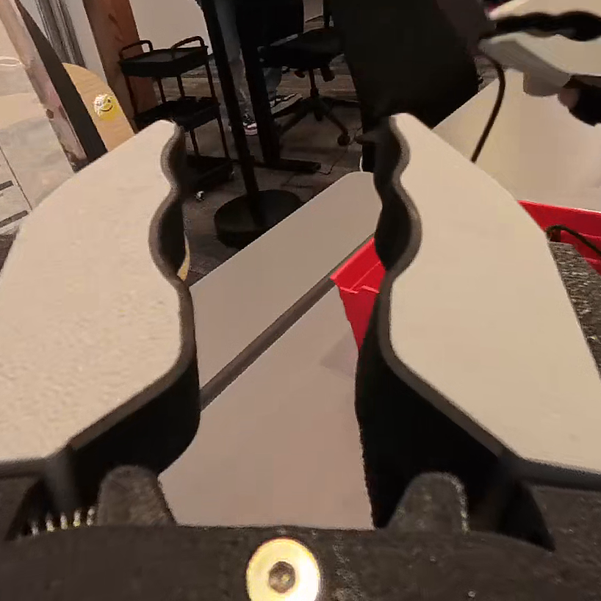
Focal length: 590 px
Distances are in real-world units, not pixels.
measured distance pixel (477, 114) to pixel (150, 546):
133 cm
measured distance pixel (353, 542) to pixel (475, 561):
1 cm
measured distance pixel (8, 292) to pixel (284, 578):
5 cm
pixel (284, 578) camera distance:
6 cm
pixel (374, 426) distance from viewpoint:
9 cm
